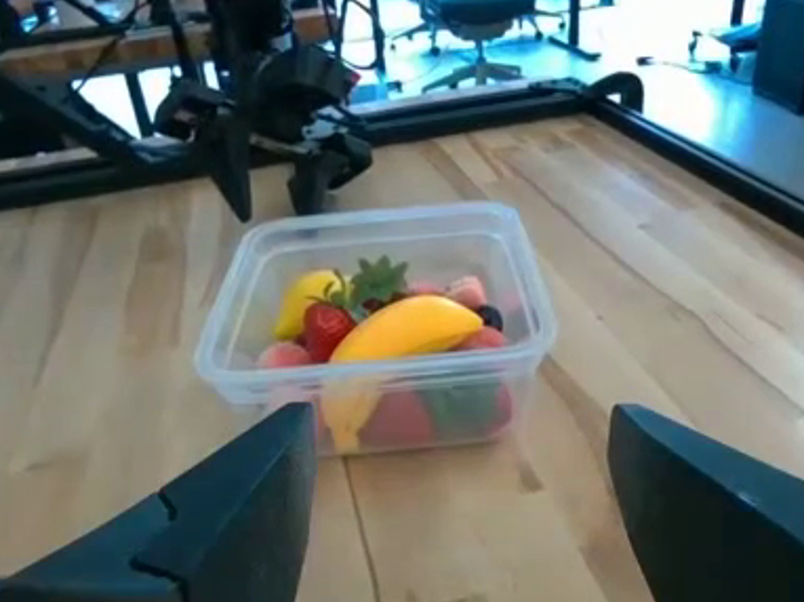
Please state where the lemon is relative to the camera as three numbers (x, y, z) in m, using axes x forward, y left, z up.
0.415, 0.059, 0.022

